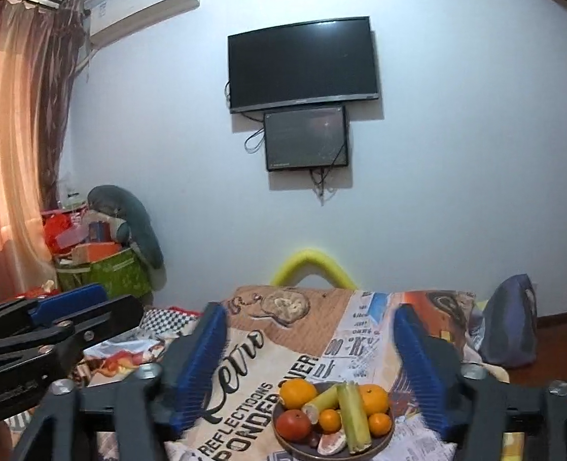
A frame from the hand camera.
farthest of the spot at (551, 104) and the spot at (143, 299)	spot at (143, 299)
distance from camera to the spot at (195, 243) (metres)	1.75
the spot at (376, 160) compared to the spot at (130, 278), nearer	spot at (376, 160)
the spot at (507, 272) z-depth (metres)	1.35
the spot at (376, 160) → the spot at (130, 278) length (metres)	1.48
